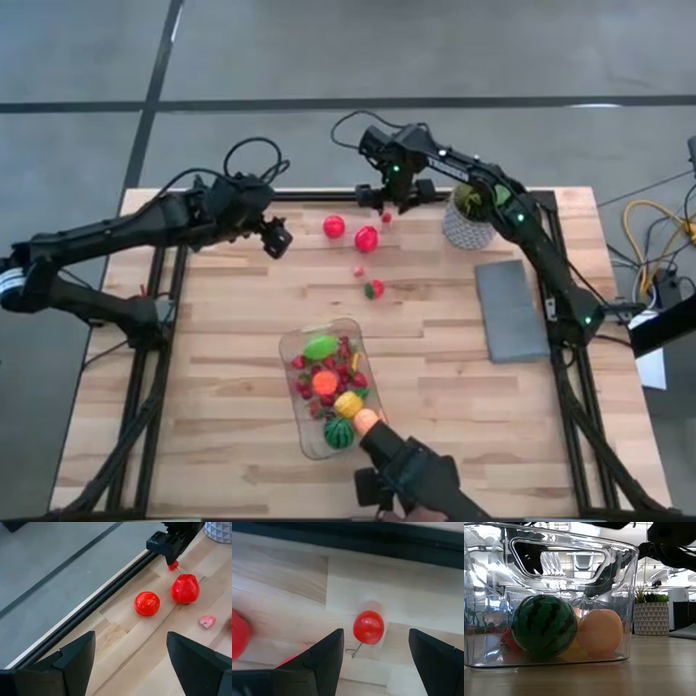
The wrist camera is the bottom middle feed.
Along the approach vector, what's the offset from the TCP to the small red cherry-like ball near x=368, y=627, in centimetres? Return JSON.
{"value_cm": 0.9}
